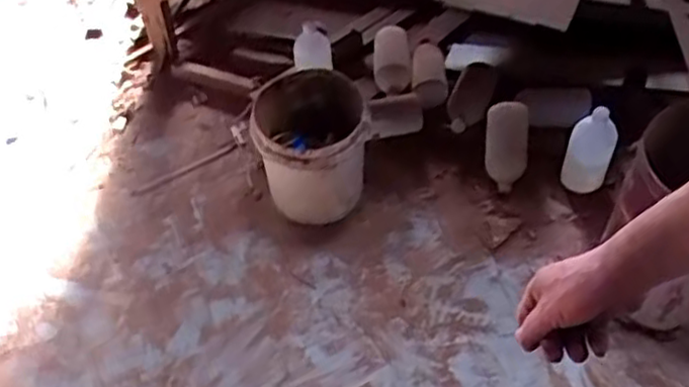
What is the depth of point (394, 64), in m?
1.84
